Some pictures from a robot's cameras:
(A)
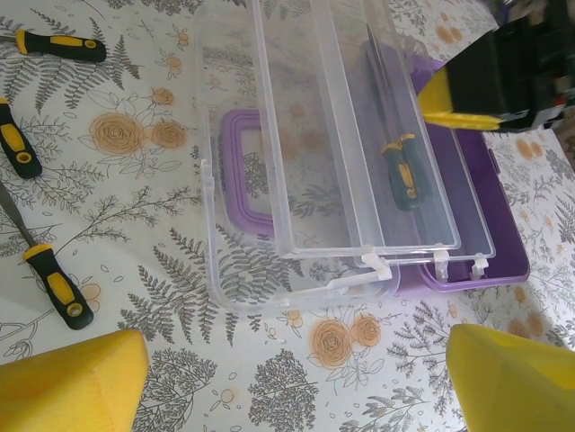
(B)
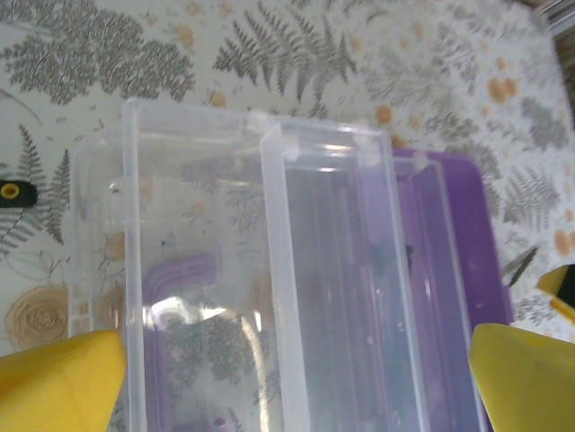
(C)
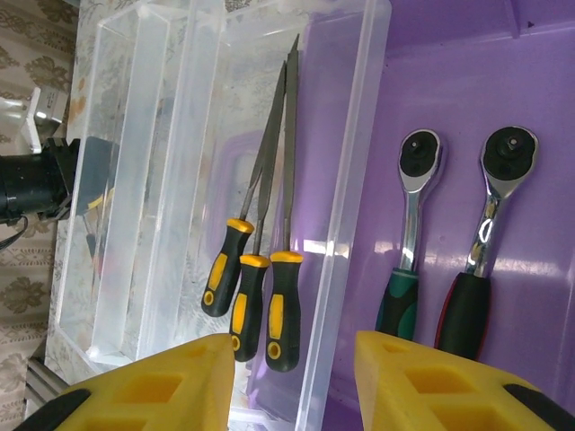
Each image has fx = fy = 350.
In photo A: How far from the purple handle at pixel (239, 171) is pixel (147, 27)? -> My estimate is 16.9 centimeters.
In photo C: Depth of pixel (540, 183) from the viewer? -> About 18.5 centimeters.
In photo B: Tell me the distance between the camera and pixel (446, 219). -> Somewhere near 34.7 centimeters.
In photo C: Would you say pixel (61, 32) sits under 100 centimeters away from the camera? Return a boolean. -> True
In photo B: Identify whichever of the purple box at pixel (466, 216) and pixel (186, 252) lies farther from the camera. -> The purple box at pixel (466, 216).
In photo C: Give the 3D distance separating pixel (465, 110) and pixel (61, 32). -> Best guess: 79.3 centimeters.
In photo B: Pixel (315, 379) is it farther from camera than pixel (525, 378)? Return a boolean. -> True
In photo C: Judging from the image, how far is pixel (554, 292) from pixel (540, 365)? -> I get 3.9 centimeters.
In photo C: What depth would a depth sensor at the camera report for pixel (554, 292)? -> 17.9 centimeters or so.
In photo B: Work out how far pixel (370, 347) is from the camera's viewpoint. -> It's about 31.1 centimeters away.
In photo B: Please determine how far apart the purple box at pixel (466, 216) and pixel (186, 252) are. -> Estimated: 25.3 centimeters.
